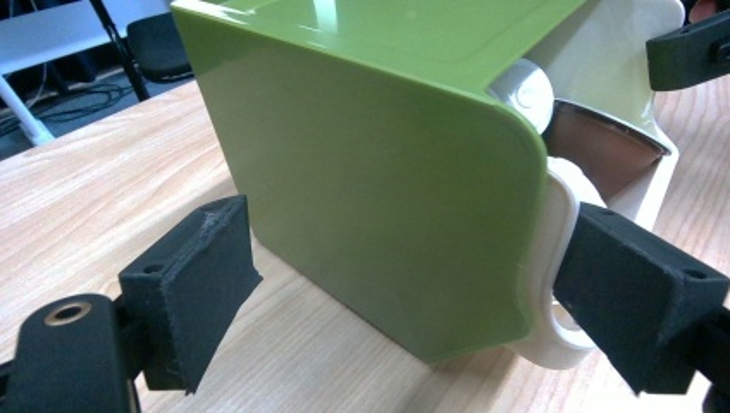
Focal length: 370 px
camera to the white tray near (x=558, y=258) distance pls
Roughly is fine.
=> 8 centimeters, roughly.
Camera distance of the green lid near (x=379, y=191)? Roughly is fine.
=> 11 centimeters, roughly.
what is distance of pixel (x=465, y=42) to the camera
Roughly is fine.
=> The camera is 10 centimeters from pixel (x=465, y=42).
Is pixel (x=703, y=288) more remote from the camera than pixel (x=235, y=365)? Write 1 for yes and 0 for no.
=> 0
Which is closest to the camera between pixel (x=484, y=129) and pixel (x=148, y=209)?
=> Closer: pixel (x=484, y=129)
7 centimeters — is pixel (x=360, y=264) closer than that to the camera? Write 1 for yes and 0 for no.
=> 0
Give the depth of pixel (x=257, y=339) relative to the camera. Roughly is fine.
=> It's roughly 18 centimeters from the lens.
